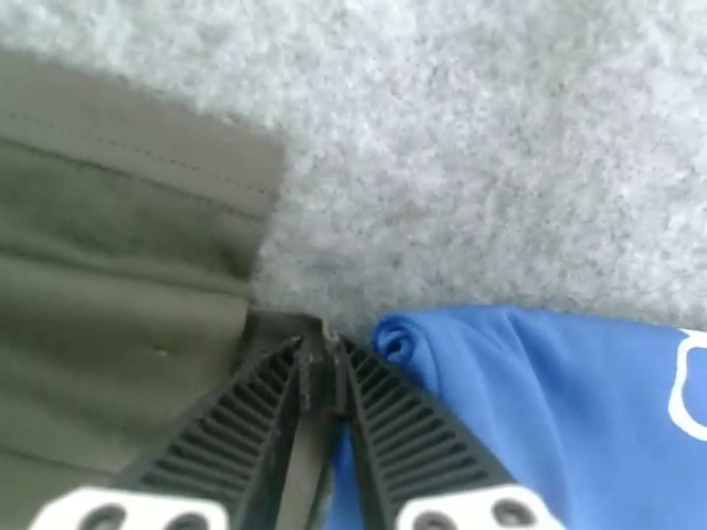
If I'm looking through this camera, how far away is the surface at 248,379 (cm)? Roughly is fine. Approximately 11cm.
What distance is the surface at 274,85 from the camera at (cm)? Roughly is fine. Its depth is about 14cm.
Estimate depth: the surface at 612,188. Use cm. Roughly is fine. Depth: 16cm.
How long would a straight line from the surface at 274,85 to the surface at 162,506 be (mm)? Approximately 108mm.
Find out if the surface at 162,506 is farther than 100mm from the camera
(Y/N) N
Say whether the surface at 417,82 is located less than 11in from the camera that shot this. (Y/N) Y
